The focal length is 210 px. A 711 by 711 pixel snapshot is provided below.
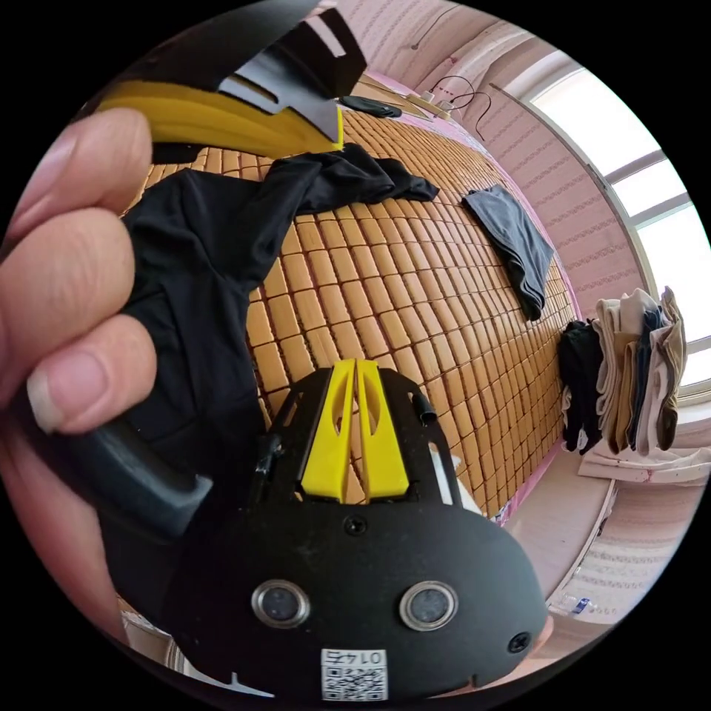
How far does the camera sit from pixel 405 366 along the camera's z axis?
163mm

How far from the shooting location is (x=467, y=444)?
171 mm

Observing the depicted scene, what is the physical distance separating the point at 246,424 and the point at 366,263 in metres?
0.156

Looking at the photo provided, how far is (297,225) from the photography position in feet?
0.505

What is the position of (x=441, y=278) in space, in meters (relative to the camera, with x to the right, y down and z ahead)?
(0.089, -0.085, 0.189)

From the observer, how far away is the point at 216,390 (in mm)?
111

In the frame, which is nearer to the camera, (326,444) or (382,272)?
(326,444)

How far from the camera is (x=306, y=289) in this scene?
0.150 m

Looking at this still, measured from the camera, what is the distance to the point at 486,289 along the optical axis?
8.34 inches

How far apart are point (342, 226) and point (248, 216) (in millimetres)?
83

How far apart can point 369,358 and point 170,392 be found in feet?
0.474

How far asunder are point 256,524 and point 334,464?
32mm

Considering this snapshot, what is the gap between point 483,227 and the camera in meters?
0.225

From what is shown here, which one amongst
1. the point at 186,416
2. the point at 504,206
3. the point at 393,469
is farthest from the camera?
the point at 504,206

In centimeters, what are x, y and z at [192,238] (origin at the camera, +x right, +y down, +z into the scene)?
(-12.4, -9.6, 11.4)

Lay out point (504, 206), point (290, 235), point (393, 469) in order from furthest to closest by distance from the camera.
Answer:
point (504, 206) → point (290, 235) → point (393, 469)

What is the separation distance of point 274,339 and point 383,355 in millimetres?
82

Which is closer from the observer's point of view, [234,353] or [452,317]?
[234,353]

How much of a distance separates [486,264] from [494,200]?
156mm

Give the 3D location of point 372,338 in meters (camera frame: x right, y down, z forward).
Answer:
(0.015, -0.019, 0.159)

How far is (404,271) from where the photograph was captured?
0.581ft

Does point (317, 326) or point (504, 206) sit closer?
point (317, 326)

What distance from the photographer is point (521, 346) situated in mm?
218
